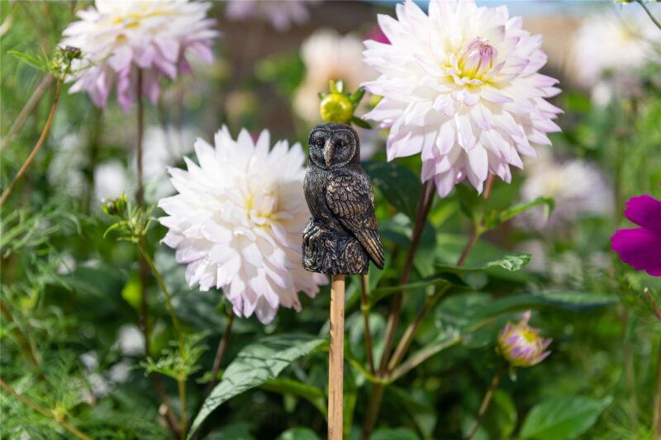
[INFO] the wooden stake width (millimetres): 8
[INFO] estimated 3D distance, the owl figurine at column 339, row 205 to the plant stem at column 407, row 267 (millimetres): 119
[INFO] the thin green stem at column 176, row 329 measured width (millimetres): 3
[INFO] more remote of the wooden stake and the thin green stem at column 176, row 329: thin green stem
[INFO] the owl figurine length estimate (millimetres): 84
